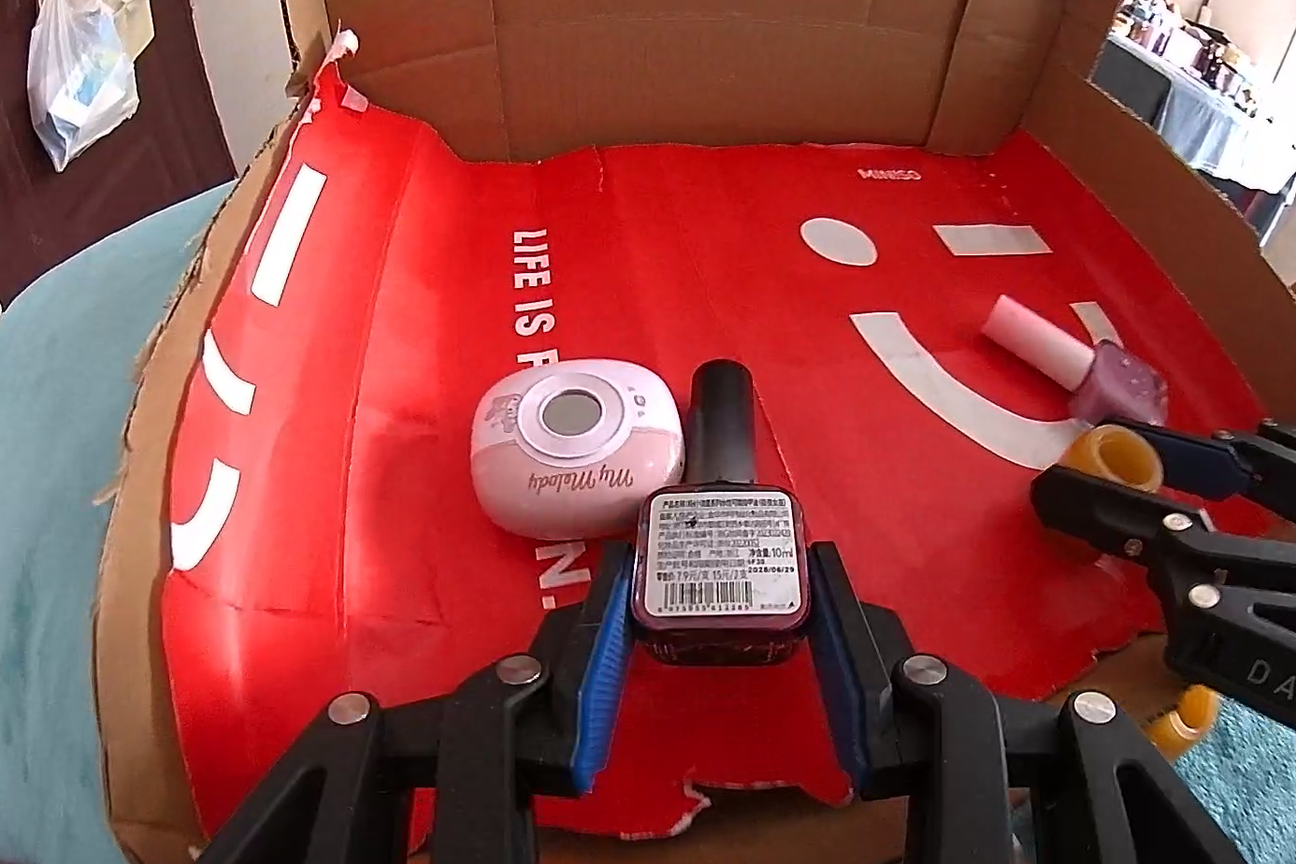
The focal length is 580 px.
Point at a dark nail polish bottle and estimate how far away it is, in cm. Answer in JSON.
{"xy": [720, 552], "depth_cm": 11.0}
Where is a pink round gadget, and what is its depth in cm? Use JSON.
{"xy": [574, 442], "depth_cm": 12.4}
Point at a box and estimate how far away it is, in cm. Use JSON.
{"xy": [533, 11], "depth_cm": 18.0}
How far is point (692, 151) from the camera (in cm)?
24.7
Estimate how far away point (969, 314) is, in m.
0.21
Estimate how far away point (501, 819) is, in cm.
4.9
